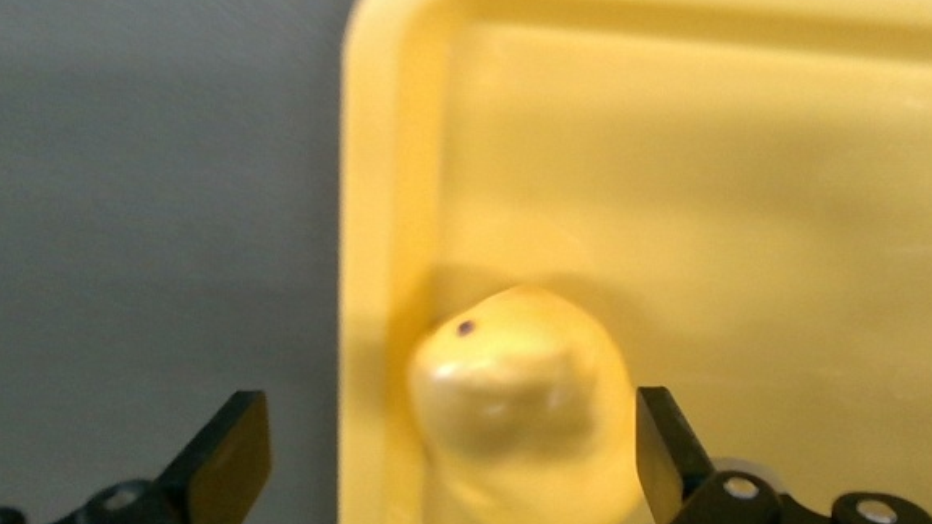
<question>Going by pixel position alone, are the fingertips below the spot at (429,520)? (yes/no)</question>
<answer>No.</answer>
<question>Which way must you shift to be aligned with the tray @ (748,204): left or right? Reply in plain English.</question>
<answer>From the hand's current position, the tray @ (748,204) is to the right.</answer>
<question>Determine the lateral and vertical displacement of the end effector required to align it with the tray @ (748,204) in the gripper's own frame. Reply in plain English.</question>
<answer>The in-plane displacement from the gripper axis to the tray @ (748,204) amounts to 93 mm right and 55 mm up.</answer>
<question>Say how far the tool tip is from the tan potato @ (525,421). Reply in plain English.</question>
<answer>Straight-line range from the fingertips to the tan potato @ (525,421): 25 mm.</answer>
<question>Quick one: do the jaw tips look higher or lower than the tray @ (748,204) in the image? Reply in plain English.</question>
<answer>In the image, the jaw tips appear lower than the tray @ (748,204).</answer>
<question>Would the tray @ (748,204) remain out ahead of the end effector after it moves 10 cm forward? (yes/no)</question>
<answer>no</answer>
